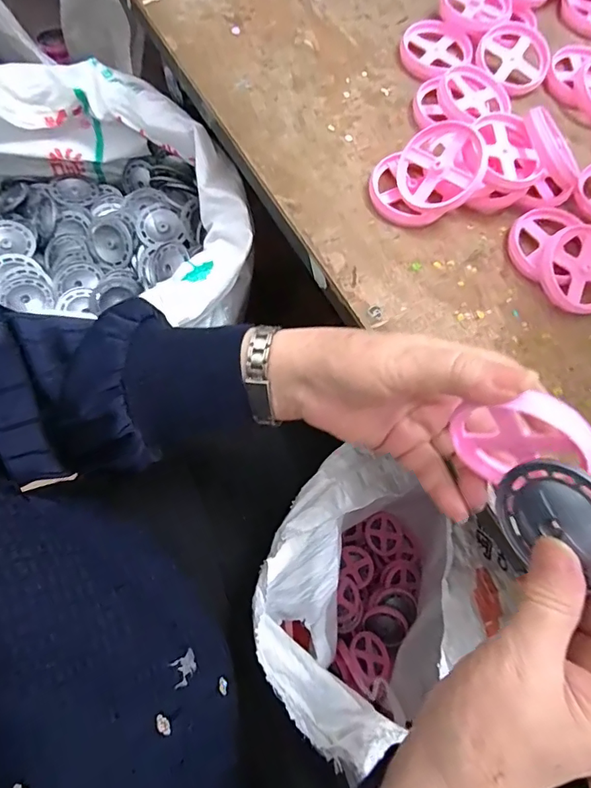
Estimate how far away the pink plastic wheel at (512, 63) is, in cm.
41.7
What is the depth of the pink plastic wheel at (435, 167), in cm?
34.7
